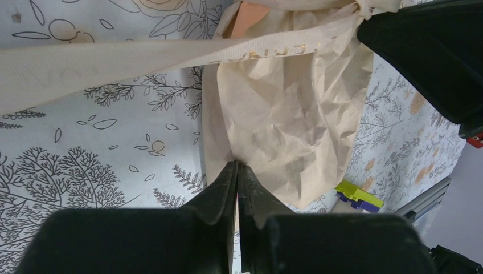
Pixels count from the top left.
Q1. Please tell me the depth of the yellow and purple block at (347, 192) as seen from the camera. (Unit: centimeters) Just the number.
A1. 27.3

